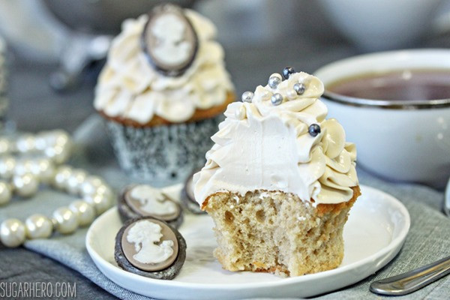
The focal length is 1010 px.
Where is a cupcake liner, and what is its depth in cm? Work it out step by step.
Location: (162, 149)
Edge pixels: (115, 154), (211, 145)
Size in pixels = √((211 − 115)² + (154 − 145)²) = 96 px
Actual size ≈ 5.2 cm
Distance from the camera = focal length × actual size ÷ size in pixels = 1010 × 5.2 ÷ 96 = 54.7 cm
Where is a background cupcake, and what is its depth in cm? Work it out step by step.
Location: (163, 93)
Edge pixels: (153, 183), (172, 6)
Size in pixels = √((172 − 153)² + (183 − 6)²) = 178 px
Actual size ≈ 9.5 cm
Distance from the camera = focal length × actual size ÷ size in pixels = 1010 × 9.5 ÷ 178 = 53.9 cm
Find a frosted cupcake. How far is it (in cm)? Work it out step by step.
Location: (279, 180)
Edge pixels: (274, 271), (286, 67)
Size in pixels = √((286 − 274)² + (271 − 67)²) = 204 px
Actual size ≈ 8.3 cm
Distance from the camera = focal length × actual size ÷ size in pixels = 1010 × 8.3 ÷ 204 = 41.1 cm
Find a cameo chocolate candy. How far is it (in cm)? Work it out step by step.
Location: (169, 40)
Edge pixels: (163, 4), (175, 76)
Size in pixels = √((175 − 163)² + (76 − 4)²) = 73 px
Actual size ≈ 3.8 cm
Distance from the camera = focal length × actual size ÷ size in pixels = 1010 × 3.8 ÷ 73 = 52.6 cm
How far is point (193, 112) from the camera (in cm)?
53.3
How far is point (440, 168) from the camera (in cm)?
49.1
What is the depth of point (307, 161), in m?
0.401
